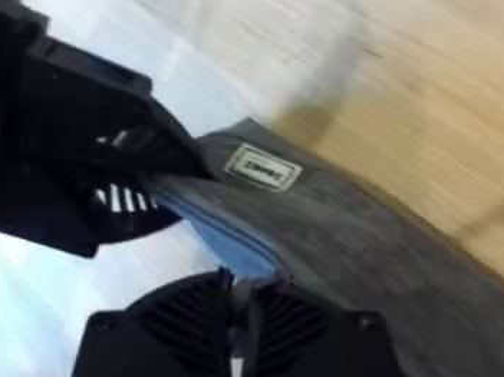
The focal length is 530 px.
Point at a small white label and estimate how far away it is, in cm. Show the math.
Position in the image: (272, 172)
Edge pixels: (232, 156), (294, 182)
Size in pixels = √((294 − 232)² + (182 − 156)²) = 67 px
Physical size ≈ 3.5 cm
Depth = focal length × physical size ÷ size in pixels = 530 × 3.5 ÷ 67 = 27.7 cm
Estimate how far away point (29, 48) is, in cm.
20.5
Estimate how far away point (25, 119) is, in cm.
21.4
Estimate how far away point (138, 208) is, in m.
0.26
